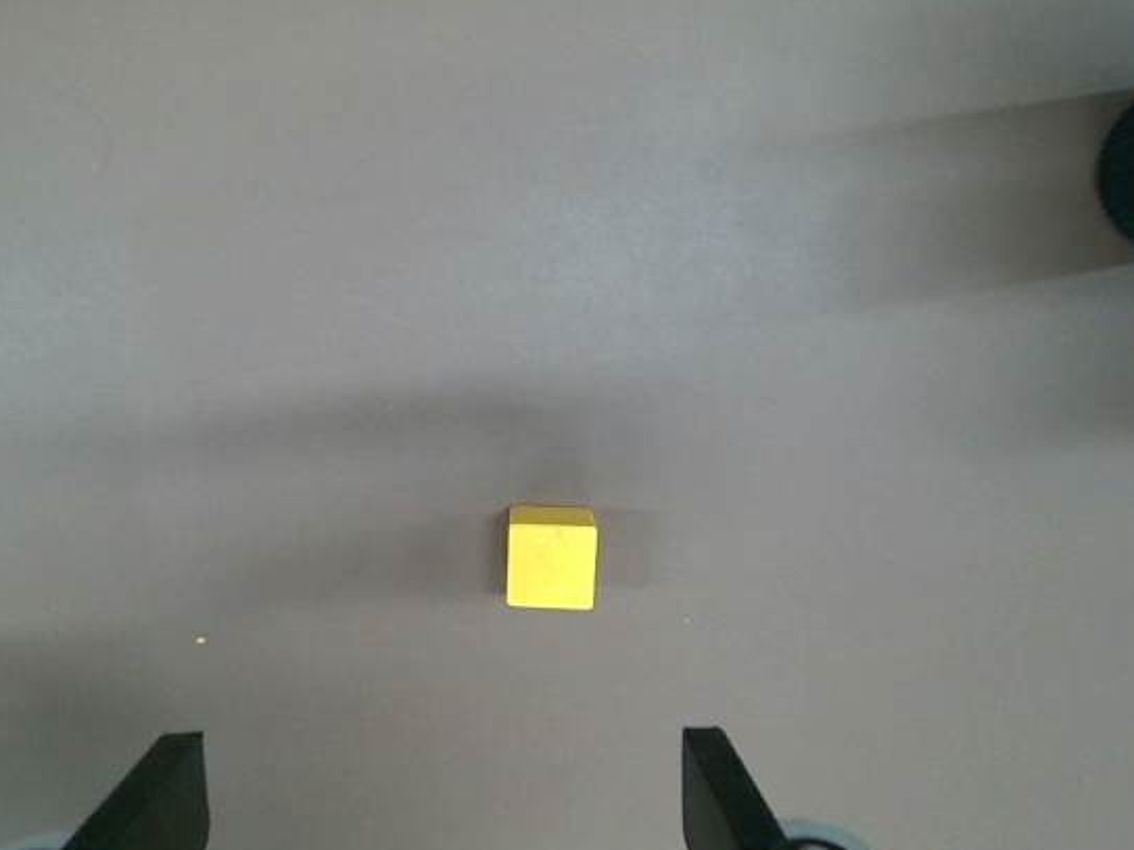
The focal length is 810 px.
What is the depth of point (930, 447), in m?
0.488
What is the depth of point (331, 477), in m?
0.504
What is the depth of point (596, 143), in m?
0.469
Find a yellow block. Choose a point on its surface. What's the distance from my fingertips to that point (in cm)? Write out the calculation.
Where the fingertips would meet: pixel (444, 744), depth ~ 16.4 cm
Yellow block: pixel (550, 539), depth ~ 45.4 cm
Ahead = object depth - fingertip depth = 45.4 - 16.4 = 29.0 cm
Right of the fingertips ~ 4.0 cm
Down from the fingertips ~ -1.0 cm
Distance = sqrt(ahead**2 + right**2 + down**2) = sqrt(29.0**2 + 4.0**2 + (-1.0)**2) = 29.3 cm
